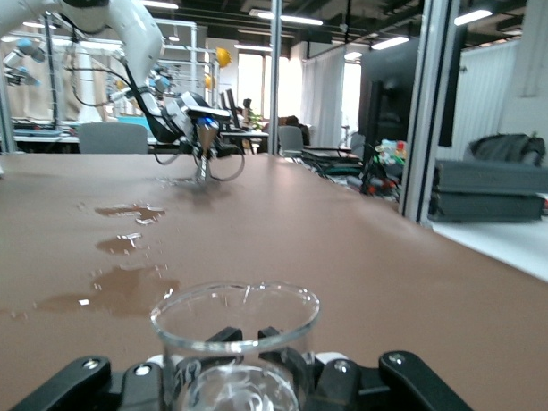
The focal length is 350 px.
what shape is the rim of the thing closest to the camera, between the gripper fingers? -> the rim is round, looking like an oval from this angle.
Give me the depth of the surface at (399, 284). Use cm. Roughly is fine. Leave out the unit. -> 42
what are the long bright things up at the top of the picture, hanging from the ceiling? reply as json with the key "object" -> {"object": "ceiling lights"}
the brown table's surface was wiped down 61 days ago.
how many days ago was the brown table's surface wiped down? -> it was wiped down 61 days ago.
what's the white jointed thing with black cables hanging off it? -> a robot arm
Quick one: how much further out is the surface at (386, 302) than the cup at (235, 345)? Use cm. Roughly is fine. Leave out the unit. -> 27
Roughly how far is the cup at (235, 345) from the surface at (392, 108) in the actual scene? Use cm. Roughly is fine. Leave out the unit. -> 120
